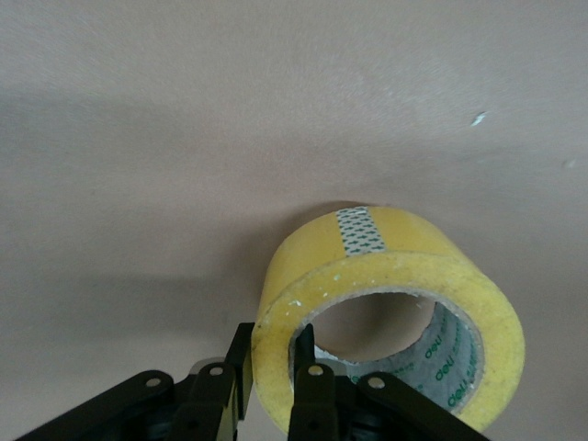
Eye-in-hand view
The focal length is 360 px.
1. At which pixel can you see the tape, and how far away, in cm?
(394, 277), 12.7 cm
